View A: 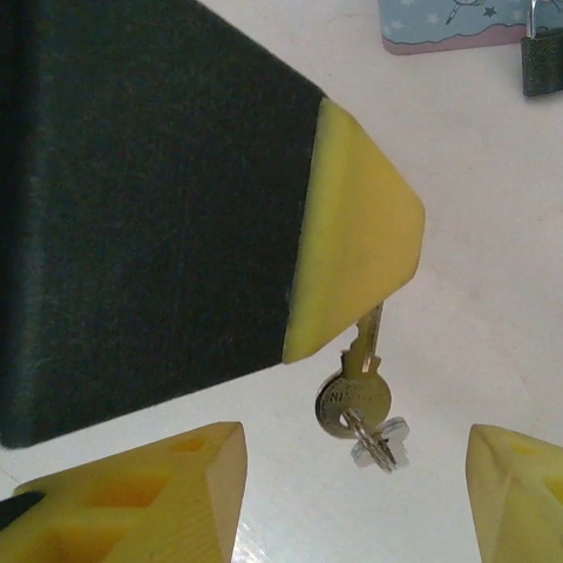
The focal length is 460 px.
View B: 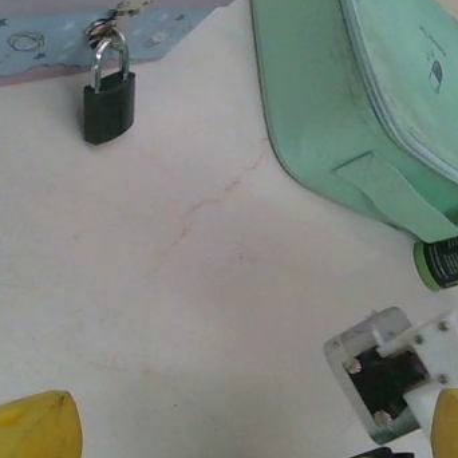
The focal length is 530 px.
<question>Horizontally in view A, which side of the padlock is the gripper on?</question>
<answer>left</answer>
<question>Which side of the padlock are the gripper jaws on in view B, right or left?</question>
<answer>right</answer>
